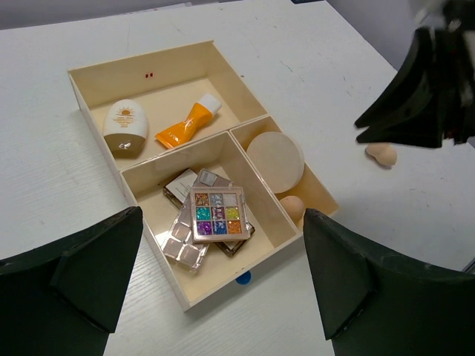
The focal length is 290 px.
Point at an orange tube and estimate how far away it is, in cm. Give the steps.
Location: (187, 123)
Opposite edges: (163, 145), (218, 100)
Span in pixels = √((218 − 163)² + (145 − 100)²) = 71 px
Physical span ≈ 11.4 cm
Depth = focal length × physical span ÷ span in pixels = 290 × 11.4 ÷ 71 = 46.6 cm
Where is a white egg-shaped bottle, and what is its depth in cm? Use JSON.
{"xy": [125, 126], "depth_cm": 40.6}
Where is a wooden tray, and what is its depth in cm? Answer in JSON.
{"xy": [149, 66], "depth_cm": 43.9}
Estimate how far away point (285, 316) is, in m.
0.365
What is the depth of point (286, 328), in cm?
35.8
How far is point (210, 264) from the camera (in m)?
0.370
